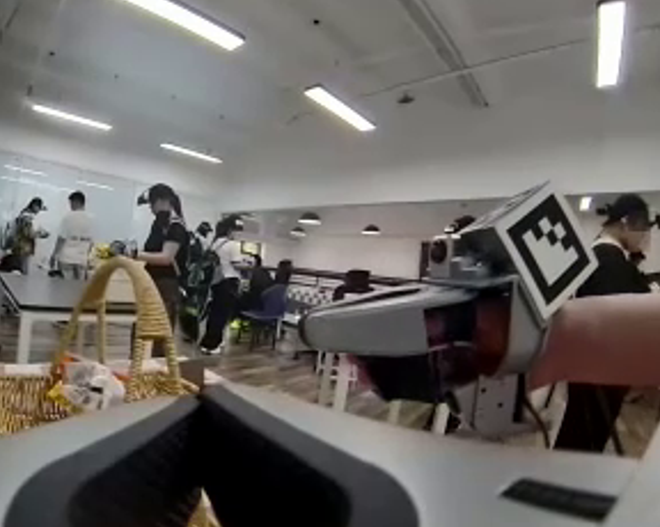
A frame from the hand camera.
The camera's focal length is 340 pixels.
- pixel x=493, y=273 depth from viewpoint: 0.224 meters
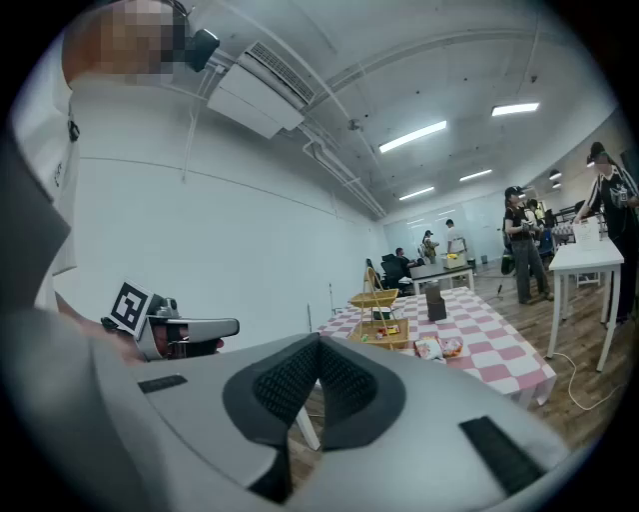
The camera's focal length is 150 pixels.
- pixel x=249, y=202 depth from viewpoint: 1.383 meters
